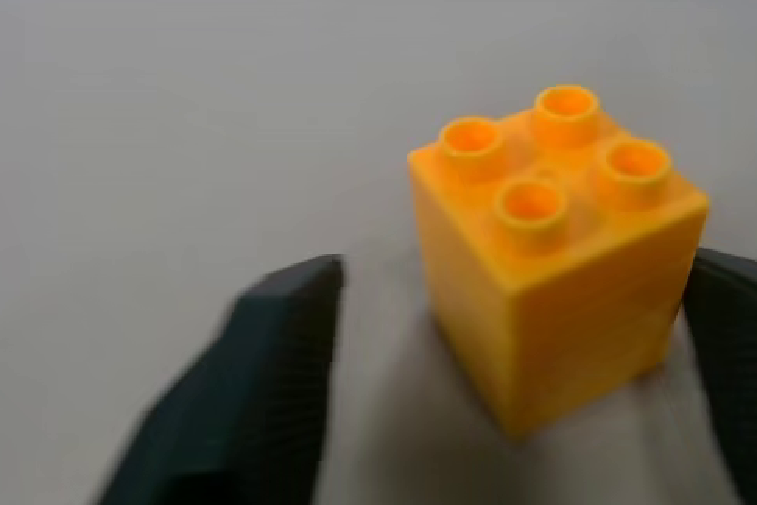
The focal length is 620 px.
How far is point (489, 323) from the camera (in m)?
0.083
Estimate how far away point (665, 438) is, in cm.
9.6
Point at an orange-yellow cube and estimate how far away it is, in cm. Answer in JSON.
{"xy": [558, 220], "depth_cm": 7.4}
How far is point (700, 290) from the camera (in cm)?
9.0
